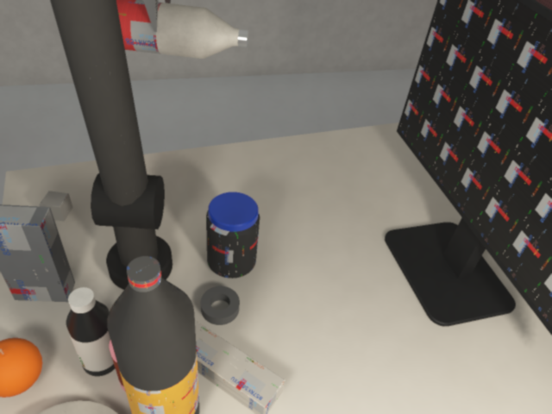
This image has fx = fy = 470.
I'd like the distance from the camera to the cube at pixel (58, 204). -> 86.5 cm
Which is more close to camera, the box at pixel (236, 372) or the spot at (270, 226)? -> the box at pixel (236, 372)
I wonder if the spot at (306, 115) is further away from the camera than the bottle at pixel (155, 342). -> yep
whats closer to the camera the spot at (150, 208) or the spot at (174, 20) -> the spot at (150, 208)
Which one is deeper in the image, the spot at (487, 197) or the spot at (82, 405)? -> the spot at (487, 197)
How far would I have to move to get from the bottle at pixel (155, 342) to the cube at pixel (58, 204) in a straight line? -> 51.1 cm
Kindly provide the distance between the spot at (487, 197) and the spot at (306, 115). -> 217.4 cm
